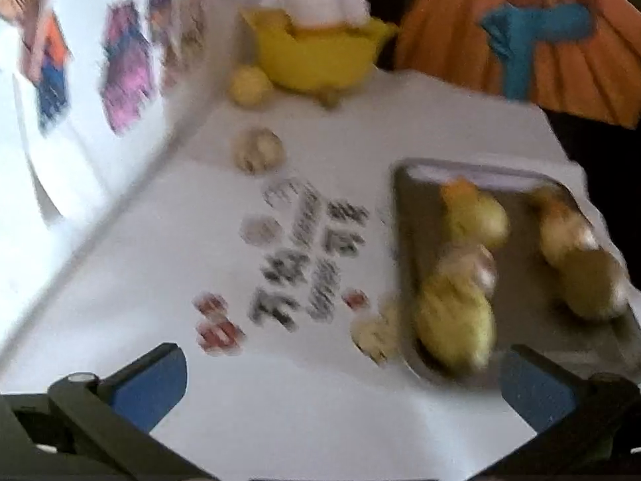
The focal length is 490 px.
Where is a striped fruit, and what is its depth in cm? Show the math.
Position in the image: (260, 151)
Edges: (233, 159), (282, 141)
Size in the image = √((282 - 233)² + (159 - 141)²) = 52 px
Physical size ≈ 5.3 cm
Depth = focal length · physical size / size in the image = 490 · 5.3 / 52 = 49.9 cm
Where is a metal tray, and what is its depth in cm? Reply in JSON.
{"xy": [531, 327], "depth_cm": 36.2}
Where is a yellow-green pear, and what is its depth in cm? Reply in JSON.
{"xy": [455, 324], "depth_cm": 30.3}
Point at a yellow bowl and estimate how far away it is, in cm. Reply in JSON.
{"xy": [316, 55], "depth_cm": 62.0}
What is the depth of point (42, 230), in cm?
31.2
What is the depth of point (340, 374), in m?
0.312
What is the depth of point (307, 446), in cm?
26.6
